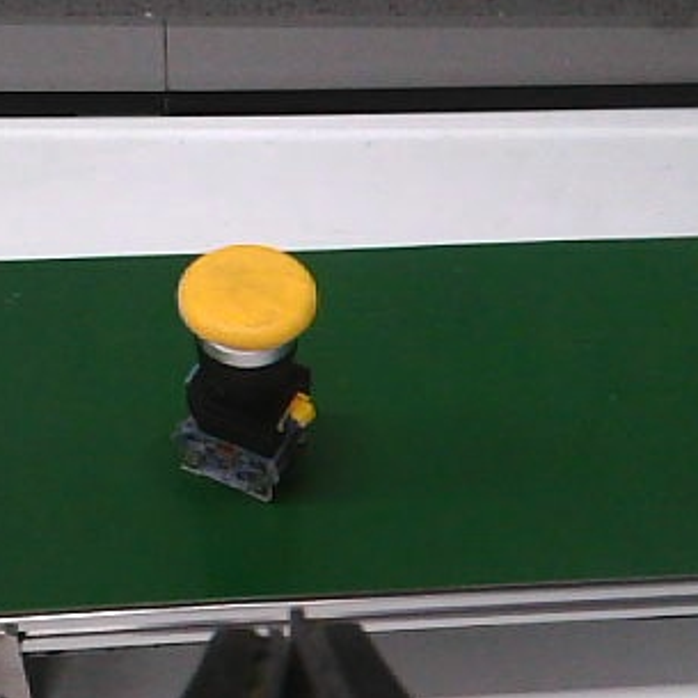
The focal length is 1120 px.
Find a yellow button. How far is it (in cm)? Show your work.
Location: (246, 296)
Opposite edges: (177, 297), (316, 297)
Size in the image = 316 - 177 = 139 px
Physical size: about 3.7 cm
Depth = focal length * physical size / size in the image = 1120 * 3.7 / 139 = 29.8 cm
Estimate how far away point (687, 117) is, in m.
0.594
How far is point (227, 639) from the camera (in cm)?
11.3
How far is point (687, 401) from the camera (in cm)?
38.1
